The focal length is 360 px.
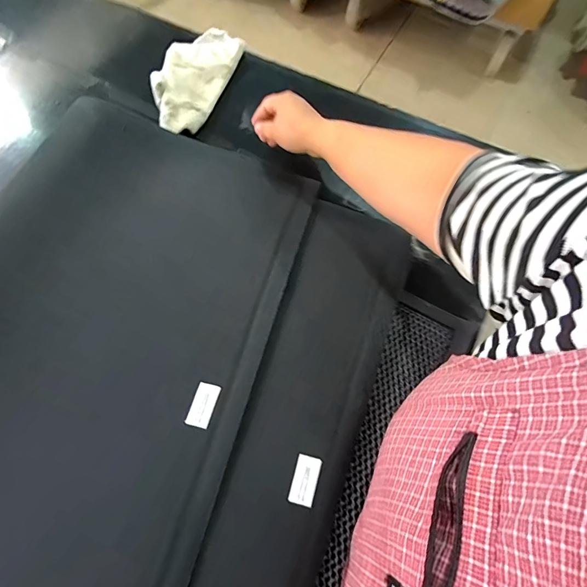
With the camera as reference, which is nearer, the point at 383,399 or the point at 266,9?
the point at 383,399

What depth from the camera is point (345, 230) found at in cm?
54.3

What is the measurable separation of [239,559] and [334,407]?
0.639 feet

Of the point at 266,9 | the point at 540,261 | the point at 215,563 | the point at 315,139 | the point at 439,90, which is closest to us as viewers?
the point at 540,261

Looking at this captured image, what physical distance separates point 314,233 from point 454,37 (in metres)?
2.22

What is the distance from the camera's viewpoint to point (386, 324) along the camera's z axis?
0.50 metres

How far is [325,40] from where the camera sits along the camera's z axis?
207.2 centimetres

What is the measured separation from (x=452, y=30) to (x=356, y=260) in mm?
2256

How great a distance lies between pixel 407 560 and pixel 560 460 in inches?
4.27

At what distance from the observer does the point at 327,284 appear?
19.78 inches

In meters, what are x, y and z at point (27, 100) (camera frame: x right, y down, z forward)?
(-0.521, -0.377, 0.703)

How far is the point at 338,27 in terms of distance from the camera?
197.3 centimetres

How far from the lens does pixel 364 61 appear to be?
1921mm

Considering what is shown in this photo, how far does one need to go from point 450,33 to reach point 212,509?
259.8 cm

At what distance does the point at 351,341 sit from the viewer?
1.582 feet

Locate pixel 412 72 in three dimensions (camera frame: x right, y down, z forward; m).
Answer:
(0.623, -1.159, 1.882)

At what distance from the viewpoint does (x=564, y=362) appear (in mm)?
210

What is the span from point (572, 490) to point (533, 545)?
32 millimetres

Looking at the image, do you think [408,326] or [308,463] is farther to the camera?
[408,326]

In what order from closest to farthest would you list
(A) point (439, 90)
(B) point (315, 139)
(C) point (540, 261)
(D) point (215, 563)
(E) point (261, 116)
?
(C) point (540, 261) < (D) point (215, 563) < (B) point (315, 139) < (E) point (261, 116) < (A) point (439, 90)

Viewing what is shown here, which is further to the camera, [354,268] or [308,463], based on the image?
[354,268]

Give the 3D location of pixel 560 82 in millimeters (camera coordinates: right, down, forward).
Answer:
(1432, -1133, 1930)

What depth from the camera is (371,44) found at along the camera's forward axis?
2000mm
